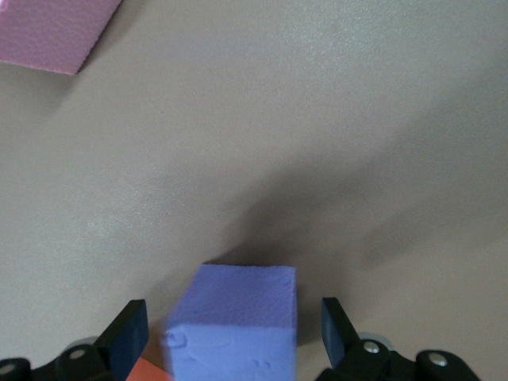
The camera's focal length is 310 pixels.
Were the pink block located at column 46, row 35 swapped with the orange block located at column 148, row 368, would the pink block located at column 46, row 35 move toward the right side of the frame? yes
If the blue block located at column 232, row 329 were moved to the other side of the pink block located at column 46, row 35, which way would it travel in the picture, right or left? left
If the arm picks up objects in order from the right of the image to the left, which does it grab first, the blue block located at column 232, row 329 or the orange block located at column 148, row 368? the blue block
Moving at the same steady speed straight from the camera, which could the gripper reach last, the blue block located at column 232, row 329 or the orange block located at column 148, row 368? the orange block
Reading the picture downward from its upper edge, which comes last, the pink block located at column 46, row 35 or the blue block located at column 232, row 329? the blue block
